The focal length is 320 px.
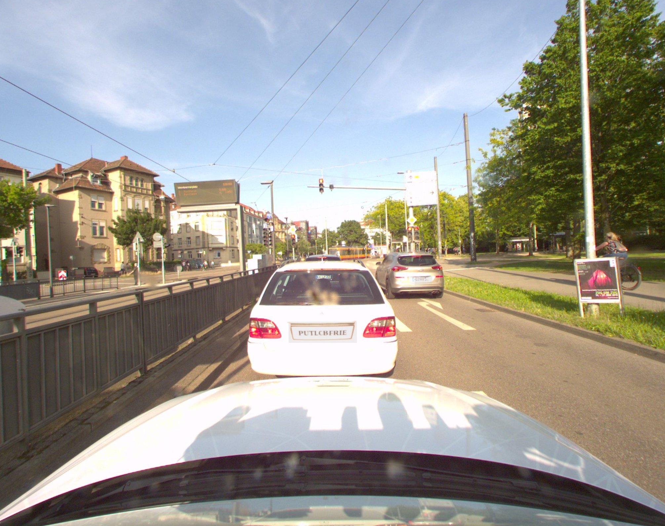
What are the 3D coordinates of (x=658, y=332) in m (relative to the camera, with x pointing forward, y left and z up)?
(5.17, -5.06, -1.06)

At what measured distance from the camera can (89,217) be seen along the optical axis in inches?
1735

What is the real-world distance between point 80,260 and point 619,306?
178 feet

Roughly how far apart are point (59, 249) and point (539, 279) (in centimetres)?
5702

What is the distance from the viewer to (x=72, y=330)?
8.67 ft

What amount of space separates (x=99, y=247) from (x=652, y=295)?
5558 cm

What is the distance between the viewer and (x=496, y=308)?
8896mm

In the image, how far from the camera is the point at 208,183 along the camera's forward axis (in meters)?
8.40

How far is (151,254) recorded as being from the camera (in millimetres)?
50427

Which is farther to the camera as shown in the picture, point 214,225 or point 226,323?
point 214,225

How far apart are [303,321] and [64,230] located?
181 ft

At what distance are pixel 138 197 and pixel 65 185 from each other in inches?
350

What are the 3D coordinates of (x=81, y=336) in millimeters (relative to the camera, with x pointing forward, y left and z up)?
(2735, 2188, -624)

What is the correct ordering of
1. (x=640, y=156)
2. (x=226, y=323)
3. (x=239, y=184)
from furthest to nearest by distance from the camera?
1. (x=640, y=156)
2. (x=239, y=184)
3. (x=226, y=323)

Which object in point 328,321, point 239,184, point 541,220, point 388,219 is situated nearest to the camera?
point 328,321

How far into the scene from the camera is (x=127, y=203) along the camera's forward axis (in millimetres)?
47005

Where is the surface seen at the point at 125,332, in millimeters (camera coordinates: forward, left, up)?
(3351, 2206, -720)

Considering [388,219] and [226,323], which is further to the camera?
[388,219]

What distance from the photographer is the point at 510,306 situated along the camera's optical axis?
8509mm

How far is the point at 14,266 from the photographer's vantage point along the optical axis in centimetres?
3481

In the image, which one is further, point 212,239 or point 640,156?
point 212,239

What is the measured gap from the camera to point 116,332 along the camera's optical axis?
322 centimetres

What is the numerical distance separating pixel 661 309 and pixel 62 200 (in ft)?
194
